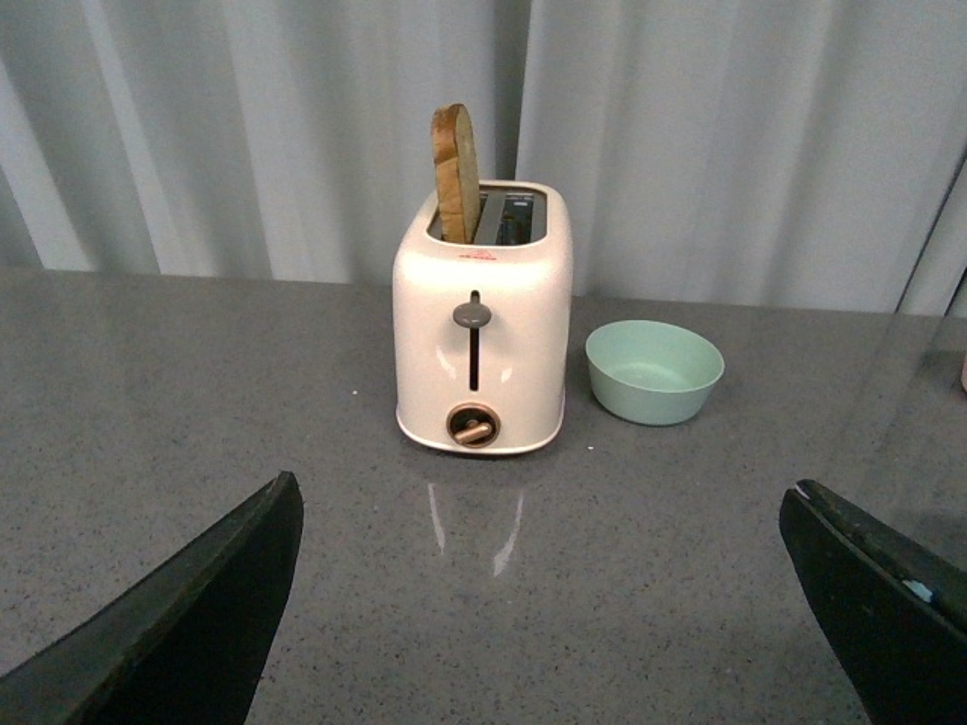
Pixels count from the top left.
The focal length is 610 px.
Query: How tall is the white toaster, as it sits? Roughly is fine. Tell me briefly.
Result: It stands 7in high.
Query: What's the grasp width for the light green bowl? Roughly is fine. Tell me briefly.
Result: Close to 4in.
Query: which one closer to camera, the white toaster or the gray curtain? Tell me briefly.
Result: The white toaster is the nearer one.
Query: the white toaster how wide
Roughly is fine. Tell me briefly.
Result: My estimate is 5in.
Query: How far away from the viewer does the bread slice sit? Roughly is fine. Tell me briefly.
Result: About 17in.
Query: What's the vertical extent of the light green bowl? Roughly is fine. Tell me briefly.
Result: I'd say 2in.
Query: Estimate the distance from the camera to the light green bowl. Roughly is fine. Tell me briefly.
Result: I'd estimate 23in.
